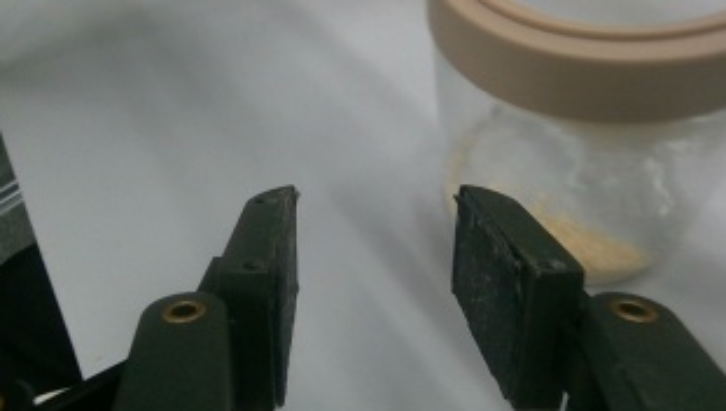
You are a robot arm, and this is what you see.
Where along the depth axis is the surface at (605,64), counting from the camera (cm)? I'd say 8.6 centimeters.
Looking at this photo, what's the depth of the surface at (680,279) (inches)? Close to 6.1 inches.
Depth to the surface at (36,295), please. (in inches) Roughly 11.0 inches from the viewpoint.
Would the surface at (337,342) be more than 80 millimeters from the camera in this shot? Yes.
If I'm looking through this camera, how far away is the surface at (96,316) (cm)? Looks like 18.6 centimeters.
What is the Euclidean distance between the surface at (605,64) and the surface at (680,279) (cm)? ~9.7 centimeters
